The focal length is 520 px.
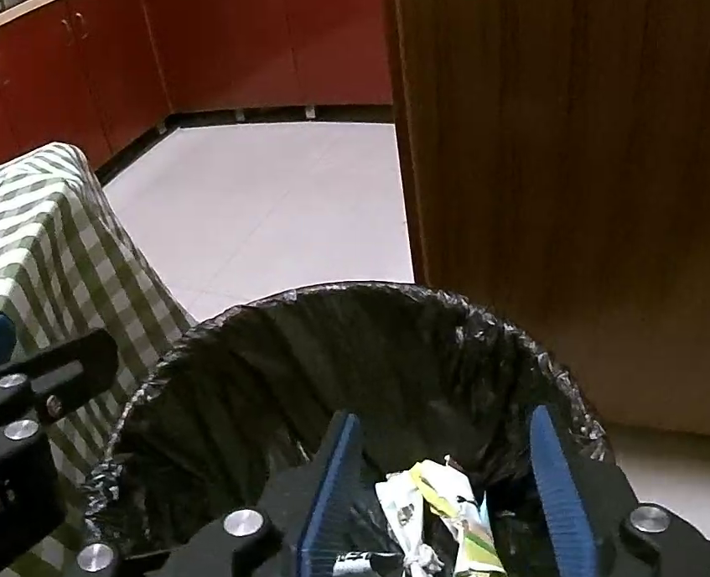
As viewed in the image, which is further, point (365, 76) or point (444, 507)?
point (365, 76)

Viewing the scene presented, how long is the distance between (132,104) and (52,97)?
394mm

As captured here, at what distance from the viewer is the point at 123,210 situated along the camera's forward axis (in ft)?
5.193

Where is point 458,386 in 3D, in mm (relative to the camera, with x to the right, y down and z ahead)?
(52, 50, 256)

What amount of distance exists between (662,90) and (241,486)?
1.381 feet

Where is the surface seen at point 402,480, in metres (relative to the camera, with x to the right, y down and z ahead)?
(0.024, 0.105, 0.268)

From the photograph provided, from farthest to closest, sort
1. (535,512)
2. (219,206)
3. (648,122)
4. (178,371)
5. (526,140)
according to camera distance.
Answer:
(219,206) > (526,140) > (648,122) > (178,371) > (535,512)

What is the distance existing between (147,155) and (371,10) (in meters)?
1.035

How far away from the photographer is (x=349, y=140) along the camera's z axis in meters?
1.639

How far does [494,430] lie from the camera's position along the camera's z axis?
0.245m

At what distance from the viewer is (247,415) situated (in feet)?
0.890

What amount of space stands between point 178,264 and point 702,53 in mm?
1231

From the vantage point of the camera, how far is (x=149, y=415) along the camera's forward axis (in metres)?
0.232

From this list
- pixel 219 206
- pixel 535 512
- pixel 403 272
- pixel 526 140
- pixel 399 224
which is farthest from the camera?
pixel 219 206

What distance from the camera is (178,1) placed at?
161.7cm

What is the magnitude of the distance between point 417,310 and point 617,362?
0.427 meters

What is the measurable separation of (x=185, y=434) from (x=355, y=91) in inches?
62.30

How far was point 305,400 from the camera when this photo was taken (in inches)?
11.08

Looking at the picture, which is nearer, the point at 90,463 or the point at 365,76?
the point at 90,463

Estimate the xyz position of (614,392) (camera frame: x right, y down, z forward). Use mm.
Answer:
(334, 136, 599)

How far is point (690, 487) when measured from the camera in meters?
0.595

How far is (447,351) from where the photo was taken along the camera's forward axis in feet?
0.825

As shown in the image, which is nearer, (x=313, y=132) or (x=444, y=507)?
(x=444, y=507)
